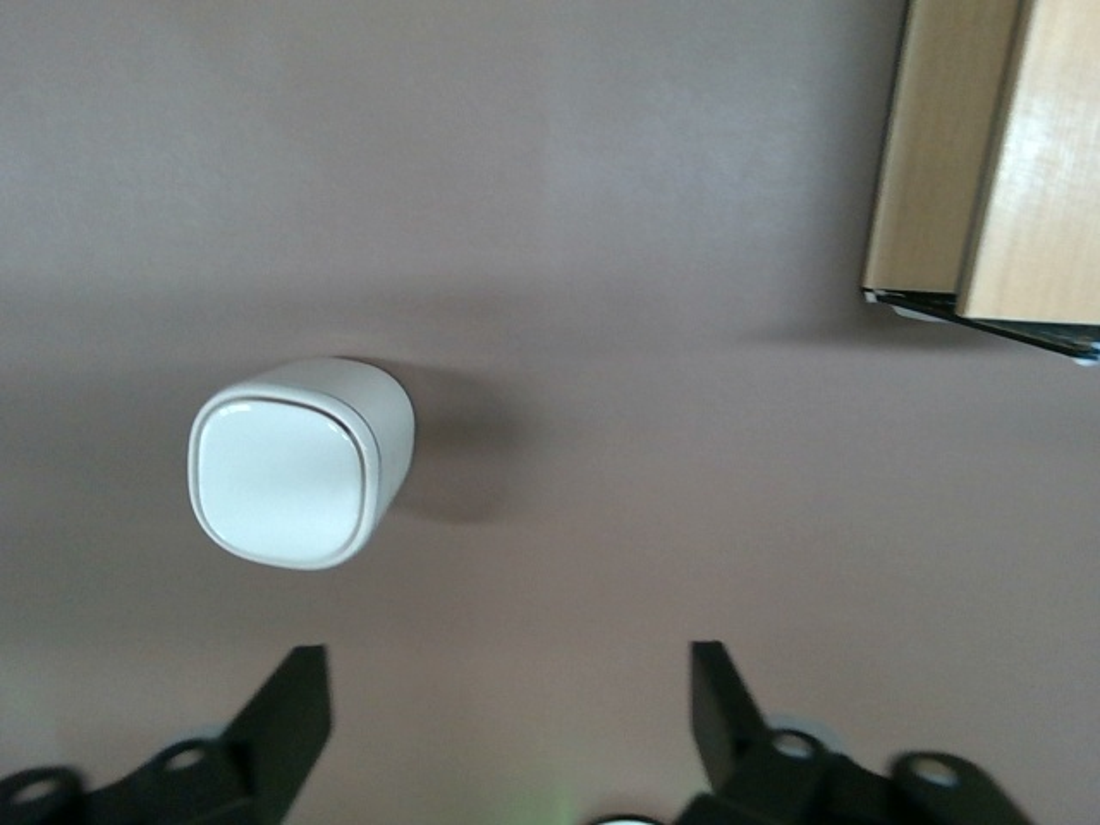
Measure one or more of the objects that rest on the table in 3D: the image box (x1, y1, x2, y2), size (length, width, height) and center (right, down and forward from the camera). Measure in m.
1. white plastic container: [189, 358, 414, 569]; [0.131, 0.127, 0.140]; [-0.173, 0.026, 0.510] m

